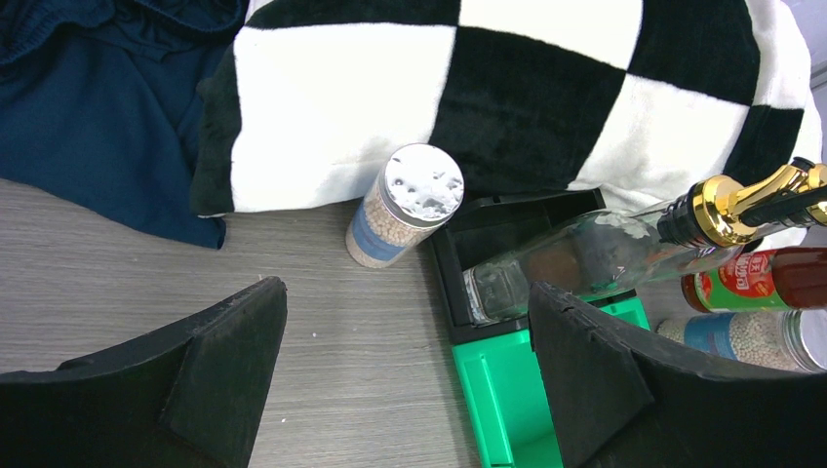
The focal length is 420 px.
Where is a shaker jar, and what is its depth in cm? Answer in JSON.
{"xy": [412, 200], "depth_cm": 27.4}
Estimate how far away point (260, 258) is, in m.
0.376
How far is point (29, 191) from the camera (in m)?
0.333
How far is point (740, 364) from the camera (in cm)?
7.3
